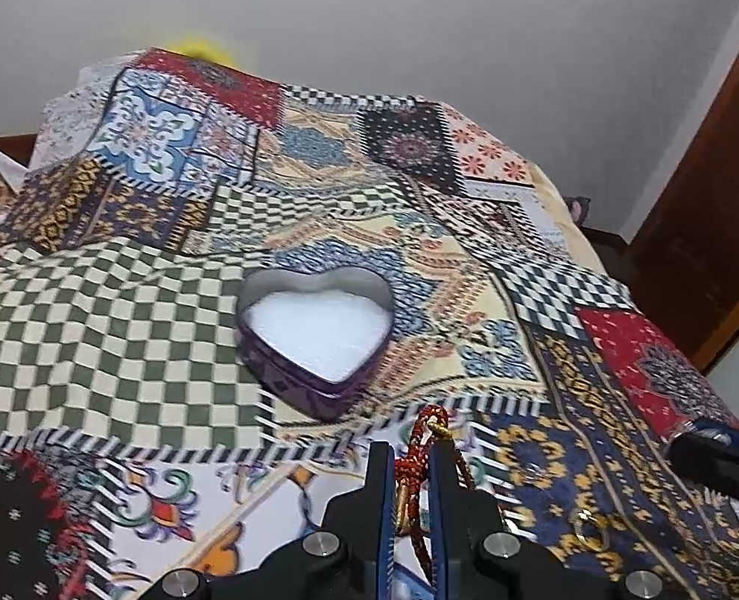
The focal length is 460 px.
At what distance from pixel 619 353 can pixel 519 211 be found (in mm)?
354

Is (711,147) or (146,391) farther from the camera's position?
(711,147)

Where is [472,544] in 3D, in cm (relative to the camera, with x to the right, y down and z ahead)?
(1.9, 4.6, 7.6)

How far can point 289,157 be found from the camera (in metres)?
0.595

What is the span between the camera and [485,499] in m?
0.090

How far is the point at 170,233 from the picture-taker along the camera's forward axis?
1.250 ft

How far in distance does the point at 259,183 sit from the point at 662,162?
2084mm

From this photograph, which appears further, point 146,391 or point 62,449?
point 146,391

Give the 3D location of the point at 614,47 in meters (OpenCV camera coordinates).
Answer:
(0.904, -1.008, 1.388)

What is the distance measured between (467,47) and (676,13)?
3.231ft

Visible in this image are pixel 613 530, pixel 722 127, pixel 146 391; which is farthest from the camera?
pixel 722 127

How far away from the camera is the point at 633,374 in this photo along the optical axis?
0.322 meters

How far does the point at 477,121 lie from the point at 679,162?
3.555ft

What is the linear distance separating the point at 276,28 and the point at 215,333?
122.1 cm

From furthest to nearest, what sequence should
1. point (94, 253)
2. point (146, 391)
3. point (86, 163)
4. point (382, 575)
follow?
point (86, 163) → point (94, 253) → point (146, 391) → point (382, 575)

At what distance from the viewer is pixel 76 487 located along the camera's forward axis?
6.81 inches

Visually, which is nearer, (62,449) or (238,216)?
(62,449)

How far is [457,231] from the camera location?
0.464 m

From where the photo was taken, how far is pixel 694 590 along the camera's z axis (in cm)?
13.8

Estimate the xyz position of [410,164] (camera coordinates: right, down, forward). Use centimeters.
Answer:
(6.0, -21.0, 68.6)

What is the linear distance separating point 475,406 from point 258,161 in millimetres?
434

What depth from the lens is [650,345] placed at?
362 millimetres

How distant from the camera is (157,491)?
192mm
